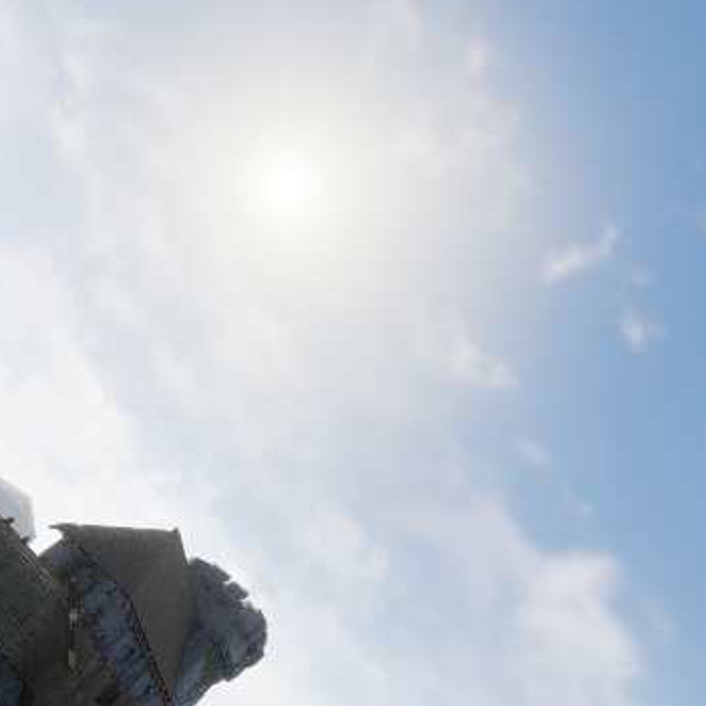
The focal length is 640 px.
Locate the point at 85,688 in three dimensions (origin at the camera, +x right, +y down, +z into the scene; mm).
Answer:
(-10821, 13468, 25463)

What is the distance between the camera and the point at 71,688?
25435 millimetres

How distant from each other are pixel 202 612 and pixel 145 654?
10.7 metres

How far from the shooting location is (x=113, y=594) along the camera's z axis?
35.6m

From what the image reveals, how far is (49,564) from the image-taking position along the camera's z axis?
120ft

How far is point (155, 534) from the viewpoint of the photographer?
4104 centimetres

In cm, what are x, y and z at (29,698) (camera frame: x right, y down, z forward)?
(-1427, 1514, 2774)

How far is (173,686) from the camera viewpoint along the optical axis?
45.8 meters

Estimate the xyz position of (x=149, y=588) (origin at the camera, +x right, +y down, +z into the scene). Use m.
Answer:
(-12.28, 14.06, 38.04)

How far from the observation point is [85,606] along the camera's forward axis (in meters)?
34.9

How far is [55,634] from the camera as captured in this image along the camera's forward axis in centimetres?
2833

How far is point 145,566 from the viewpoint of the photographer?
124ft

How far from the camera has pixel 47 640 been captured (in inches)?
1090
